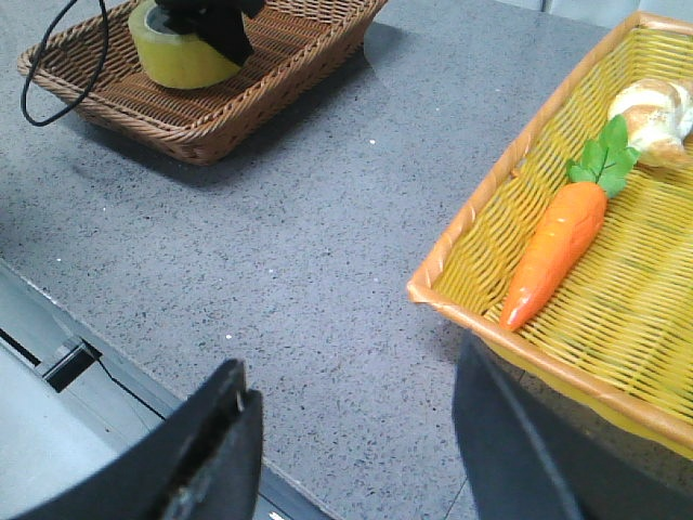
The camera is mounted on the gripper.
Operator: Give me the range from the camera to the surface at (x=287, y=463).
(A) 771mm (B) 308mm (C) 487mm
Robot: (B)
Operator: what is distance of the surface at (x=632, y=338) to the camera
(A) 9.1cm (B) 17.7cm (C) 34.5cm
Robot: (C)
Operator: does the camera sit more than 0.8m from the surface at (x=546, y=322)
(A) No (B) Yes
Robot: (A)
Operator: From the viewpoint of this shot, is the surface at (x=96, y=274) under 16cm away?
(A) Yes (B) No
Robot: (B)
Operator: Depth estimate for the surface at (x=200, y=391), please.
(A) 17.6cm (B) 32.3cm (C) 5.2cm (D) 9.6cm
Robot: (D)
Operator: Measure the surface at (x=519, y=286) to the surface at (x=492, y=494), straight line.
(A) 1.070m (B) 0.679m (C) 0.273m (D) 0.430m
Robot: (C)
